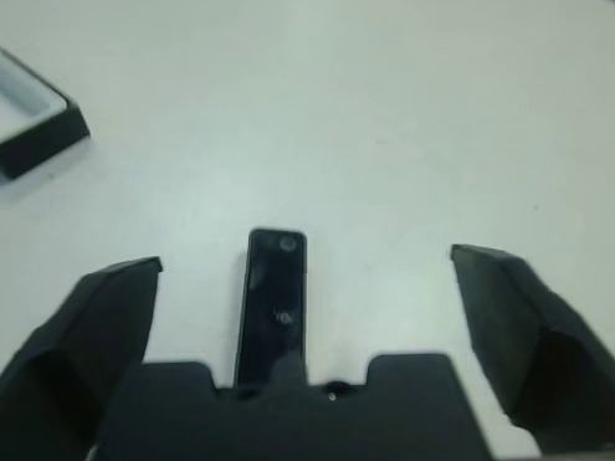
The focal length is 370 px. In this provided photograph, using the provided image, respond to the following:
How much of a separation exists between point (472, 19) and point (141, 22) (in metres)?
0.283

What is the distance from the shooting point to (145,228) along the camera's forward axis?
0.186 meters

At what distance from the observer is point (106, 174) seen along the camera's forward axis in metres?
0.201

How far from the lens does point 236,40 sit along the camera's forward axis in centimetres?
28.8

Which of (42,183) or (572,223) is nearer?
(42,183)

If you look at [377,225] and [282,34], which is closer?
[377,225]

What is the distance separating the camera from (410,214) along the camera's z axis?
0.708ft

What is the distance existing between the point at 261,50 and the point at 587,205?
24.5 cm

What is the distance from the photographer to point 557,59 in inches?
13.43

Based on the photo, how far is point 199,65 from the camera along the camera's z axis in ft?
0.870

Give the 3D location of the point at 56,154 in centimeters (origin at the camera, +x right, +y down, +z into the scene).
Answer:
(-13.4, -4.0, 20.1)

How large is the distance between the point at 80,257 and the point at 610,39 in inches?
19.66

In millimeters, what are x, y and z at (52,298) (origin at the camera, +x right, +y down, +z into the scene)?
(-112, 30, 158)

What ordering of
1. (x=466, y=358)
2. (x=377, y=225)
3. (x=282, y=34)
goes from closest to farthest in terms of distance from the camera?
(x=466, y=358)
(x=377, y=225)
(x=282, y=34)

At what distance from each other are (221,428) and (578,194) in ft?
0.910

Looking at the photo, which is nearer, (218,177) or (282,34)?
(218,177)

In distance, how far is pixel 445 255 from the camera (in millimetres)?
203

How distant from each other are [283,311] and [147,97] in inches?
6.73

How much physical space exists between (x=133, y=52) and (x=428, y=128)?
0.206 m

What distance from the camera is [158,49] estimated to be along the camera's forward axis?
0.882 ft

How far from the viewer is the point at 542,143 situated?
10.66 inches

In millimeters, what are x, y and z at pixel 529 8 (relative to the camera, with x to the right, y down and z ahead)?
(220, -219, 391)

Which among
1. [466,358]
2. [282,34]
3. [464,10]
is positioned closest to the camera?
[466,358]
